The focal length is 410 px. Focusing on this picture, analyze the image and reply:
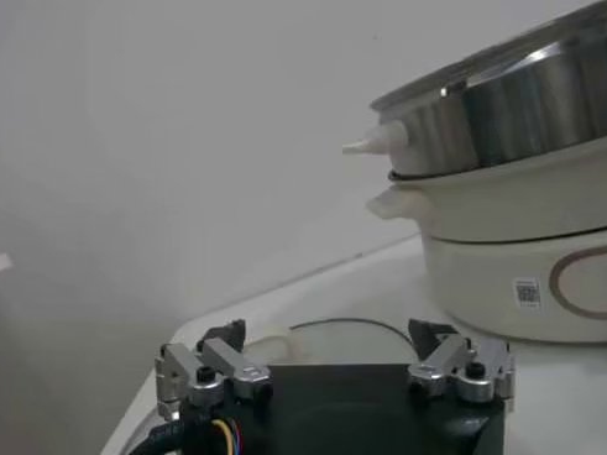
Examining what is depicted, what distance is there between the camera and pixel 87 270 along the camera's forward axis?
667mm

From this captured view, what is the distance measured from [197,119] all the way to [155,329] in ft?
1.179

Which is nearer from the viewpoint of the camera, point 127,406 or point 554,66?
point 554,66

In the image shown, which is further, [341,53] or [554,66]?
[341,53]

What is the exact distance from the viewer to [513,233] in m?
0.283

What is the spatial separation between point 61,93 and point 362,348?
574 mm

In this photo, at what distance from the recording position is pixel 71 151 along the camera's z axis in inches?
24.83

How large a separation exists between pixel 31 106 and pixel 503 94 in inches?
25.69

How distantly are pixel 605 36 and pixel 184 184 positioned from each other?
56.0 centimetres

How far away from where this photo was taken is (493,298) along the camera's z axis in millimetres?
306

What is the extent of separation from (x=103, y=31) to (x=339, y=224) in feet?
1.524

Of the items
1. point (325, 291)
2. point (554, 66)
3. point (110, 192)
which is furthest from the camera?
point (110, 192)

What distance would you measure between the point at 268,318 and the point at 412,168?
329mm

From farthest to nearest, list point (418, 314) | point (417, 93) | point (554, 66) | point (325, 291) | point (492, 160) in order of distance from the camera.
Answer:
1. point (325, 291)
2. point (418, 314)
3. point (417, 93)
4. point (492, 160)
5. point (554, 66)

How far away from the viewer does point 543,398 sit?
0.260 metres

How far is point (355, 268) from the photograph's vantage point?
638mm

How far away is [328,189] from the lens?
26.64 inches

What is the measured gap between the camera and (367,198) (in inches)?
26.93

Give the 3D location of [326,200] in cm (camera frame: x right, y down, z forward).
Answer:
(3.9, -4.4, 68.0)

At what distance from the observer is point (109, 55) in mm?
611

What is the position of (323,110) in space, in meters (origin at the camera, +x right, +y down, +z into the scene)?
(0.031, -0.185, 0.653)

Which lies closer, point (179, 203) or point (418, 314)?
point (418, 314)

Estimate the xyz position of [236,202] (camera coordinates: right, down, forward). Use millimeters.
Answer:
(-109, -41, 668)
